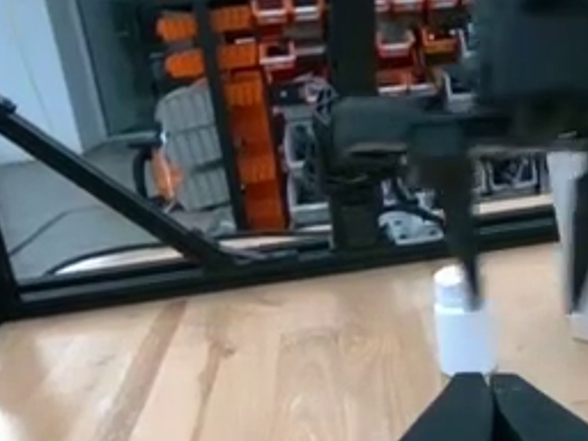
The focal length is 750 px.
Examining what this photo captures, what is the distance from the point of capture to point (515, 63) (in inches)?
12.34

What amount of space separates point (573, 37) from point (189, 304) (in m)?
0.505

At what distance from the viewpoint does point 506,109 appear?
323 mm

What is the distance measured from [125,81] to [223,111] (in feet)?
7.732

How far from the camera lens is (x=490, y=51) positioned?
0.328 m

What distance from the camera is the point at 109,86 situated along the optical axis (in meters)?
5.023

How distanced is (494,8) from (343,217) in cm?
42.5

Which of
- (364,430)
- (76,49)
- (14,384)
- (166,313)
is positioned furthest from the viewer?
(76,49)

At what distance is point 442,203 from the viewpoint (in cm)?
34.5

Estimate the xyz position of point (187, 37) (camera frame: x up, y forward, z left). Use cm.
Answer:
(65.3, 282.6, 36.8)

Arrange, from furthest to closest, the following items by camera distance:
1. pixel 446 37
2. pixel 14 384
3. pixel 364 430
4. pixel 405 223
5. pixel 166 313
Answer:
pixel 446 37
pixel 405 223
pixel 166 313
pixel 14 384
pixel 364 430

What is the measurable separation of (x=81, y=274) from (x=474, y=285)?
0.540m

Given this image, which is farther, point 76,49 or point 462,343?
point 76,49

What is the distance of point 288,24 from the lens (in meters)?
2.786

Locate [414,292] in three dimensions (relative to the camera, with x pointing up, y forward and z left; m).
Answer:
(-0.065, 0.663, -0.110)

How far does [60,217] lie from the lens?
3.854 meters

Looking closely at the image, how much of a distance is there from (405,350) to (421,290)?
11.9cm

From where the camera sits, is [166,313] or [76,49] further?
[76,49]

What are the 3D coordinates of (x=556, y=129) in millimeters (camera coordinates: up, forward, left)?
(41, 321, -117)

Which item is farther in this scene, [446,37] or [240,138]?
[240,138]

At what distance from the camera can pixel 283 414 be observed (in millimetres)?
493

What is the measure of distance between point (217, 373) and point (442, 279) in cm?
19.1

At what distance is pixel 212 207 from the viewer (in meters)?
2.995
